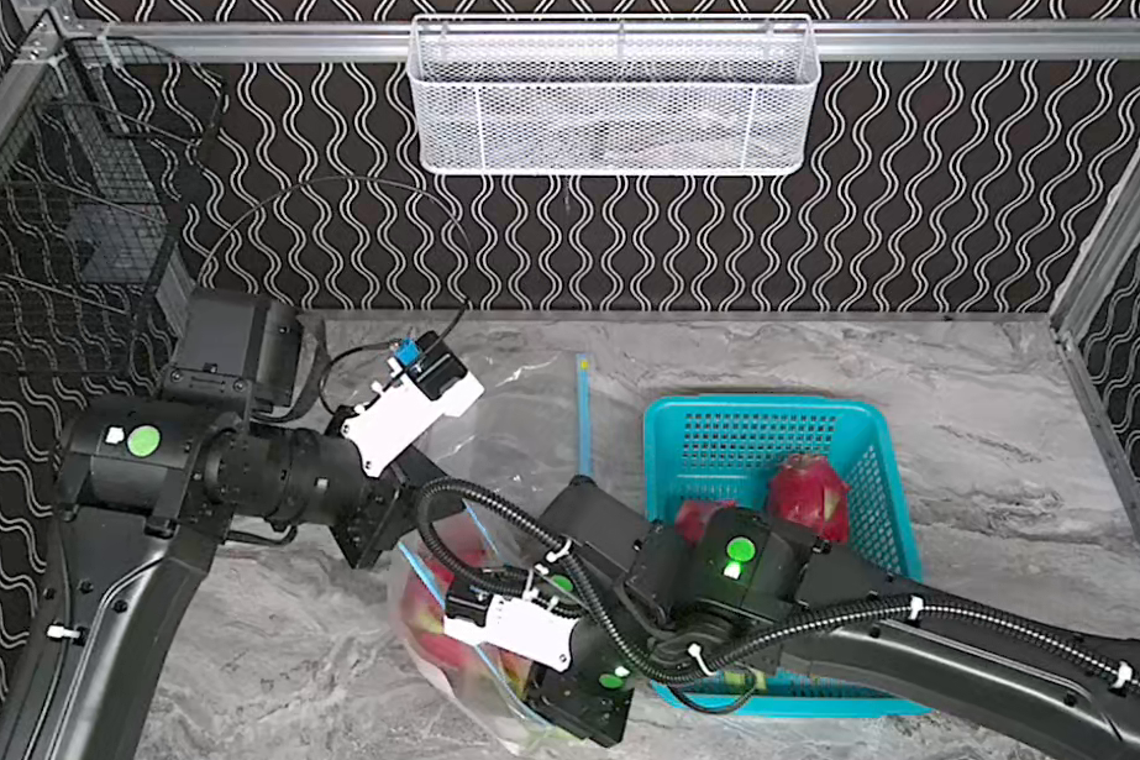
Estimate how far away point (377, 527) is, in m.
0.569
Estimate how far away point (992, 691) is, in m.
0.449
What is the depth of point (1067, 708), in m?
0.440
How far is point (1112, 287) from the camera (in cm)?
118.4
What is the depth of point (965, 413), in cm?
113.8
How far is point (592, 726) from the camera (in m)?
0.608
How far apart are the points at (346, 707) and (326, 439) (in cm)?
42.2
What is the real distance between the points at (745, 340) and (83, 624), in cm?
93.1
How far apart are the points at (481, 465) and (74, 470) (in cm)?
64.6
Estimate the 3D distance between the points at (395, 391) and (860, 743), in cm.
58.7
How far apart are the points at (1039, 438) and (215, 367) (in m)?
0.961
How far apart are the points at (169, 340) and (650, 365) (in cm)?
65.0
